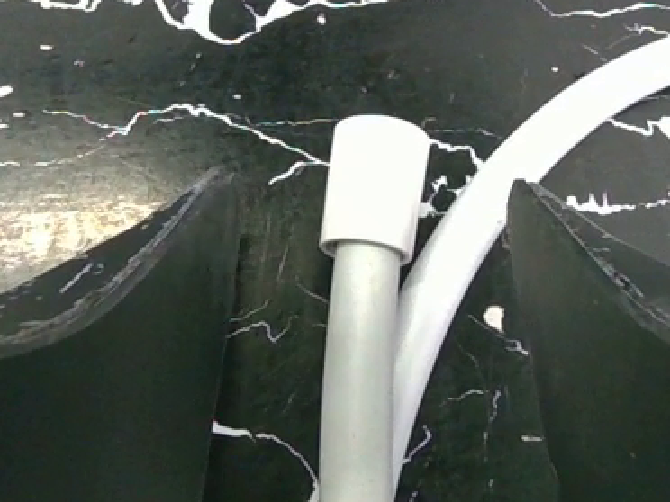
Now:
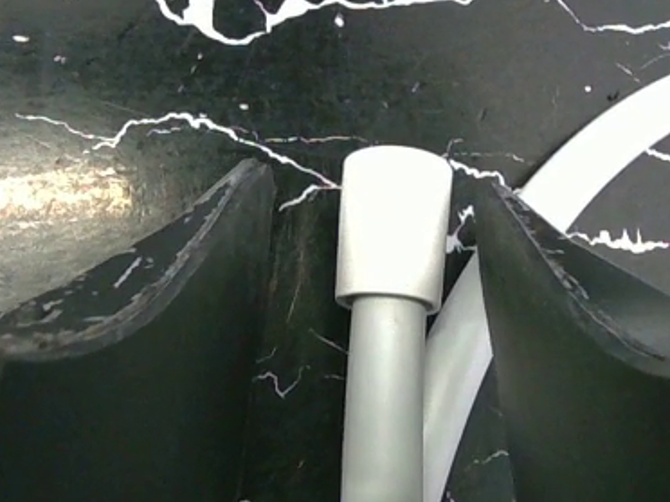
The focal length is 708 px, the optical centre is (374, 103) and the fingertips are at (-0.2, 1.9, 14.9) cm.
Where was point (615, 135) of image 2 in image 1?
[575, 108]
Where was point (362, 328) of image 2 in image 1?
[342, 271]
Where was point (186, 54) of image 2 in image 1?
[186, 54]
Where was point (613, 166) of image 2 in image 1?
[576, 136]
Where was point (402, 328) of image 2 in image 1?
[377, 272]
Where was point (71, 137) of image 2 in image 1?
[89, 127]
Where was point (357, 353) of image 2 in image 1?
[333, 299]
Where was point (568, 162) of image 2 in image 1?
[530, 133]
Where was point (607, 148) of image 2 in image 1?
[567, 119]
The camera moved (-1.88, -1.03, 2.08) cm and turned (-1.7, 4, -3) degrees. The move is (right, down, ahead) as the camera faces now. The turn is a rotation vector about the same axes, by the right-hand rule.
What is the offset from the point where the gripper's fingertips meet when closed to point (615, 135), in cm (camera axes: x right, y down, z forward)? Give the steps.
In image 1: (575, 108)
Lens distortion: small
With the camera's turn undone = (575, 108) rotated by (1.7, -4, 3) degrees = (523, 96)
Disparity in x = 523 - 615 = -92 px
Pixels from centre = 523 - 374 = 149 px
Depth = (focal length * move right - pixels from centre * move ahead) / disparity = (708 * (-1.88) - 149 * 2.08) / (-92) = (-1331.04 - 309.92) / (-92) = -1640.96 / (-92) = 17.8 cm
Right of the camera = (x - centre x) * depth / focal length = (615 - 374) * 17.8 / 708 = 6.1 cm
Down from the camera = (y - centre y) * depth / focal length = (135 - 103) * 17.8 / 708 = 0.8 cm
From the fingertips = (right, down, depth) - fingertips = (6.1, 0.8, 17.8) - (-0.2, 1.9, 14.9) = (6.3, -1.1, 2.9) cm
Between the fingers? no
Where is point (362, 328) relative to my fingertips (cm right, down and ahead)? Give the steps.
In image 1: (342, 271)
Lens distortion: small
With the camera's turn undone = (342, 271) rotated by (1.7, -4, 3) degrees = (284, 247)
Disparity in y = 247 - 328 = -81 px
Pixels from centre = 247 - 103 = 144 px
Depth = (focal length * move down - pixels from centre * move ahead) / disparity = (708 * (-1.03) - 144 * 2.08) / (-81) = (-729.24 - 299.52) / (-81) = -1028.76 / (-81) = 12.7 cm
Right of the camera = (x - centre x) * depth / focal length = (362 - 374) * 12.7 / 708 = -0.2 cm
Down from the camera = (y - centre y) * depth / focal length = (328 - 103) * 12.7 / 708 = 4.0 cm
From the fingertips = (right, down, depth) - fingertips = (-0.2, 4.0, 12.7) - (-0.2, 1.9, 14.9) = (0.0, 2.1, -2.2) cm
Between the fingers? maybe
